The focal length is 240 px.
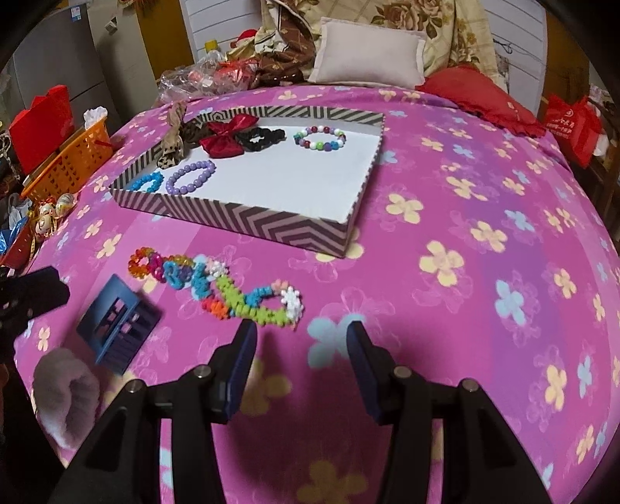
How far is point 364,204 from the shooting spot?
209 millimetres

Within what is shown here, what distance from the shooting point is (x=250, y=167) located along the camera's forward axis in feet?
0.878

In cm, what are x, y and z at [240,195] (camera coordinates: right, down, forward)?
(-6.3, -7.3, 23.7)

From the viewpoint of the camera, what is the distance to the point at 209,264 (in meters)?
0.179

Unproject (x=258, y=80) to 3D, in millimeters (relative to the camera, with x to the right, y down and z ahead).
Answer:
(-161, -719, 709)

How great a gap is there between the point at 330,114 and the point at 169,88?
30.99 inches

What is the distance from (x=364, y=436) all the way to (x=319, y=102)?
48.4 centimetres

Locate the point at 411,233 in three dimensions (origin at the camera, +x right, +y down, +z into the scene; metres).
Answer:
(0.094, -0.026, 0.184)

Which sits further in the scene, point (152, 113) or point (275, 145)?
point (152, 113)

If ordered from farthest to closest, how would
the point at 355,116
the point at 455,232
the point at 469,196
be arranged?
the point at 355,116 > the point at 469,196 > the point at 455,232

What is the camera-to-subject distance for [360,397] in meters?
0.118

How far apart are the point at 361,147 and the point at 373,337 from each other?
23.8 cm

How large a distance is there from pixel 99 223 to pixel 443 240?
0.437 metres

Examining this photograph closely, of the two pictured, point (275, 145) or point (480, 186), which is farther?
point (275, 145)

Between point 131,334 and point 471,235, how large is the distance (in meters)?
0.296

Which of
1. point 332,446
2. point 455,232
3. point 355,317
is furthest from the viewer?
point 455,232

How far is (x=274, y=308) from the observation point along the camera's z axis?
157mm

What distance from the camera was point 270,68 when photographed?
649 millimetres

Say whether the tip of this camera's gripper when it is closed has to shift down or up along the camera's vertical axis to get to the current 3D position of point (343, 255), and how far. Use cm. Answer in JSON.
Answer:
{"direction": "up", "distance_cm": 4.3}

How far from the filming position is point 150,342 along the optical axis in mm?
150

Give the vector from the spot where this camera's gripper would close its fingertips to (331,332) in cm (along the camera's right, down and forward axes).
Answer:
(1.8, 0.6, 1.5)

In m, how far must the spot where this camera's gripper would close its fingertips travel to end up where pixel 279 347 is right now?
0.024

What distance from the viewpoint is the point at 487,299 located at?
0.139 meters

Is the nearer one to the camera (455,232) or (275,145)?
(455,232)

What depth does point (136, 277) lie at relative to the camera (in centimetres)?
18.9

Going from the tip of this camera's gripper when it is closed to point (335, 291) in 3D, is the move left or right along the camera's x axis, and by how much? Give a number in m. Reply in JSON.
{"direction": "right", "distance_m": 0.023}

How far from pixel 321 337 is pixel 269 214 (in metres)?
0.089
